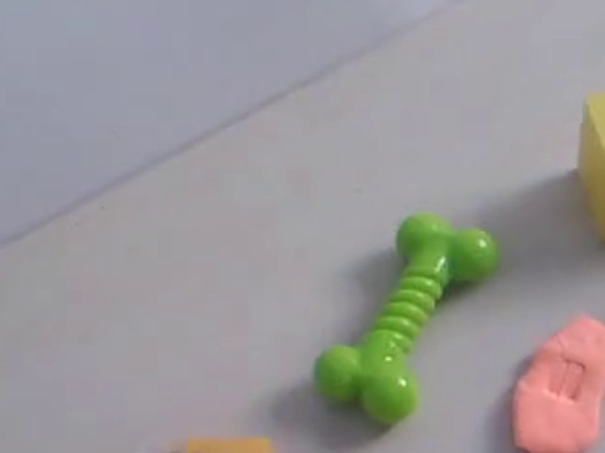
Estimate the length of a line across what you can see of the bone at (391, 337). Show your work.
Real size ≈ 11.9 cm
Endpoints: (353, 406), (454, 228)
Apparent size = √((454 − 353)² + (406 − 228)²) = 205 px
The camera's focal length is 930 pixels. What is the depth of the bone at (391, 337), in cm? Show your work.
Depth = focal length × real size ÷ apparent size = 930 × 11.9 ÷ 205 = 54.0 cm
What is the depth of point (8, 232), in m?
0.658
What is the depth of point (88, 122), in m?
0.625
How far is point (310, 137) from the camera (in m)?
0.651
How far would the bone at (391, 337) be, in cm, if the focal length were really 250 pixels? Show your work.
Depth = focal length × real size ÷ apparent size = 250 × 11.9 ÷ 205 = 14.5 cm
